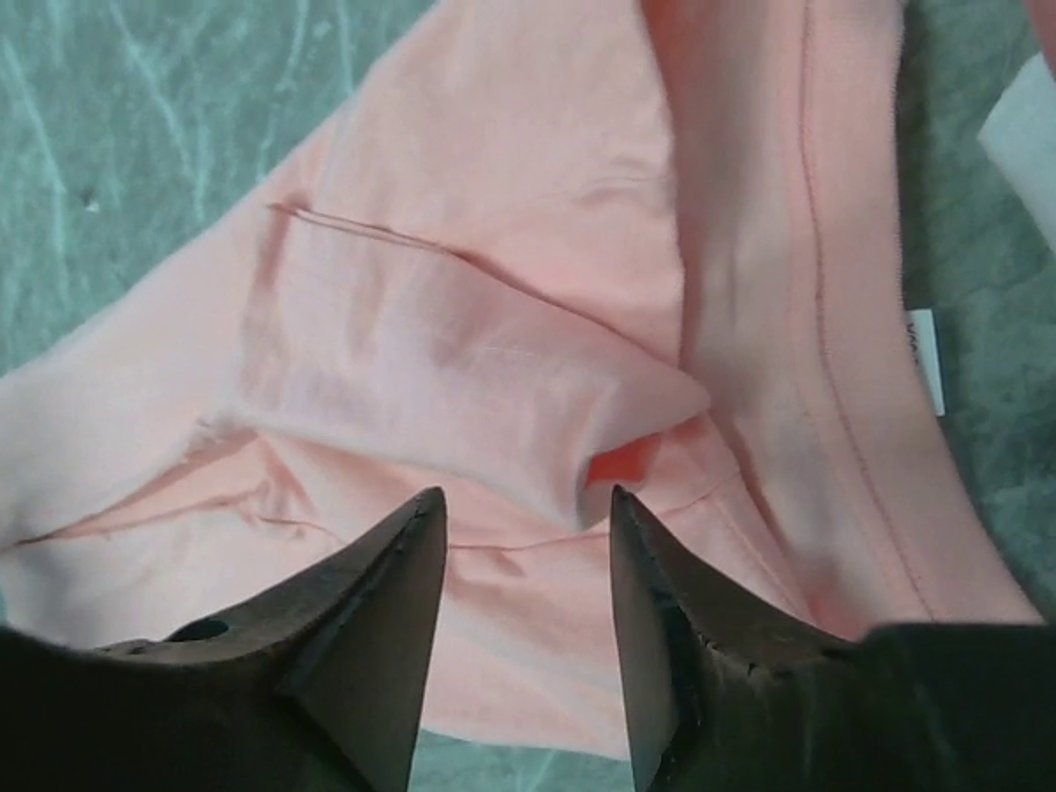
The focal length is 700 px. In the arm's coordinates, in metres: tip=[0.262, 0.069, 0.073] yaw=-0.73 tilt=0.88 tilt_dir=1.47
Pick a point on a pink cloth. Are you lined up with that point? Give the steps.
Pink cloth: at (584, 251)
Spot straight below the gripper: (587, 479)
Gap right in the picture: about -0.022 m
Gap up in the picture: about 0.055 m
Picture right, in the arm's axes = (cos(yaw), sin(yaw)) = (cos(-0.73), sin(-0.73)) = (0.745, -0.667)
Picture up, in the arm's axes = (-sin(yaw), cos(yaw)) = (0.667, 0.745)
Move = gap right * picture right + gap up * picture up = -0.022 * (0.745, -0.667) + 0.055 * (0.667, 0.745) = (0.020, 0.056) m
Target = tip + move = (0.262, 0.069) + (0.020, 0.056) = (0.282, 0.125) m
Distance to move = sqrt(0.020^2 + 0.056^2) = 0.059 m
Lined up (within 0.02 m)? 0.059 >= 0.02, so no
